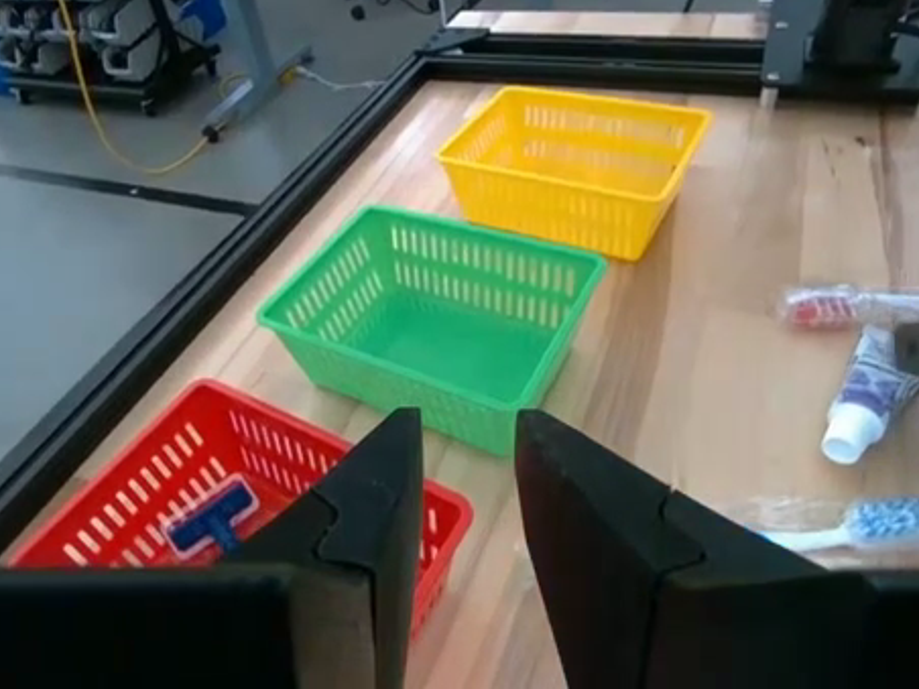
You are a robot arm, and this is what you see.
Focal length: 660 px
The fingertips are 18.4 centimetres off the table.
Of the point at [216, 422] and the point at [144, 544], the point at [144, 544] is lower.
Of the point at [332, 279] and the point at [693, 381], the point at [332, 279] is higher.
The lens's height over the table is 27.5 centimetres.
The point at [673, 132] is 4.2 centimetres above the table.
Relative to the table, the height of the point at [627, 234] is 2.3 centimetres.
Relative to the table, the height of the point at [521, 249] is 5.2 centimetres.
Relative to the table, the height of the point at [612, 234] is 2.0 centimetres.
